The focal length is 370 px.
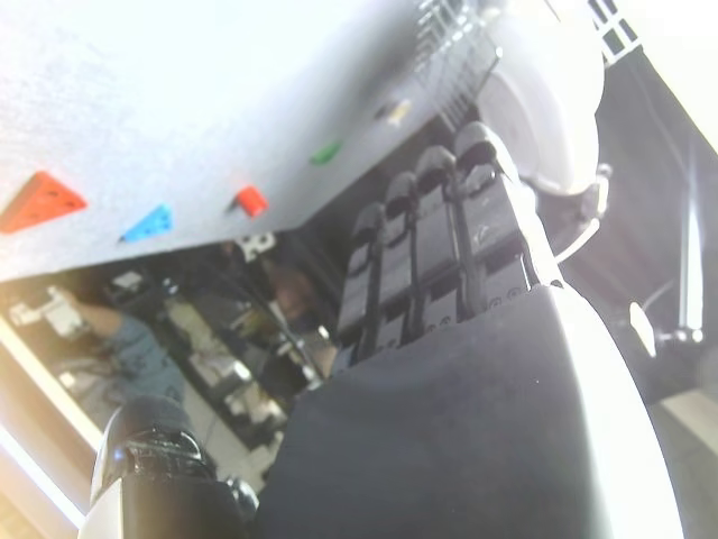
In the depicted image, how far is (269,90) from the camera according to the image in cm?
31.5

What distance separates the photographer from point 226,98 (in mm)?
281

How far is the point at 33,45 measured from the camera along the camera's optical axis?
0.497ft

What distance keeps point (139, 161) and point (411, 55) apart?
0.343 m

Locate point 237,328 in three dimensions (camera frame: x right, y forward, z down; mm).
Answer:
(-908, 2292, 260)

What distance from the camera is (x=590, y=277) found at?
96.1cm

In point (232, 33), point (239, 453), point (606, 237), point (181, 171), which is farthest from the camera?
point (239, 453)

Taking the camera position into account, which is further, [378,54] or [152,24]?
[378,54]

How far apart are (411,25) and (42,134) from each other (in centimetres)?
34.6

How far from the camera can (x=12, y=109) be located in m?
0.170

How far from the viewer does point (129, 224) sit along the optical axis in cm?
34.9

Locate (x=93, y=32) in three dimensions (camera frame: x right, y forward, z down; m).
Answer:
(-0.135, 0.166, -0.118)

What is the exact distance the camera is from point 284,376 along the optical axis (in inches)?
92.87

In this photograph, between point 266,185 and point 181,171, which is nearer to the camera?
point 181,171

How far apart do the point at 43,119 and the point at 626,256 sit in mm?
1049

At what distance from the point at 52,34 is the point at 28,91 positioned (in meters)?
0.033

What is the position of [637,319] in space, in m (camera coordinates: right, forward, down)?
(0.331, 0.477, 0.043)

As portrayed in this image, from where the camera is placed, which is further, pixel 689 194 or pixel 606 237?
pixel 606 237

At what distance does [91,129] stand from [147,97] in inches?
1.50

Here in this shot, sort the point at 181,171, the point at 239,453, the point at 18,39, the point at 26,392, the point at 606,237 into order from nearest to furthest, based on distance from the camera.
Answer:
the point at 18,39
the point at 181,171
the point at 26,392
the point at 606,237
the point at 239,453

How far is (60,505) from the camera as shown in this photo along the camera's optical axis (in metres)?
0.417

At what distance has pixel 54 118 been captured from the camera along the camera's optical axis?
192mm

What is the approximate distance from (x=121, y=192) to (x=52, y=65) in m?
0.144
